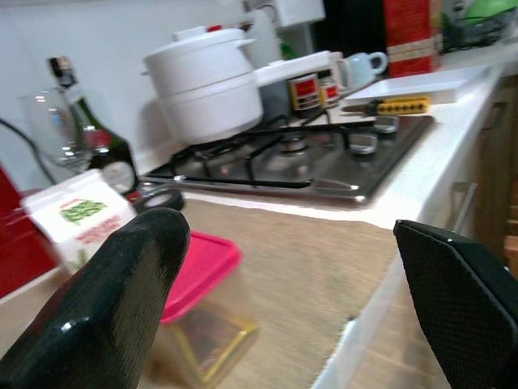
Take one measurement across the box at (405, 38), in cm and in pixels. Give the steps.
True size ≈ 14.2 cm
Endpoints: (386, 38), (441, 38)
Size in pixels = 441 − 386 = 55 px
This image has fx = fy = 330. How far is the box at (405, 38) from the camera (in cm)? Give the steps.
Distance = focal length × true size ÷ size in pixels = 330 × 14.2 ÷ 55 = 85.2 cm
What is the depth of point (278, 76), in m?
0.661
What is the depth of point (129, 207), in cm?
31.3
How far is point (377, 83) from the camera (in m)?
0.845
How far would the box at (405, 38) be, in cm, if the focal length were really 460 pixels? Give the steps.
Distance = focal length × true size ÷ size in pixels = 460 × 14.2 ÷ 55 = 118.8 cm
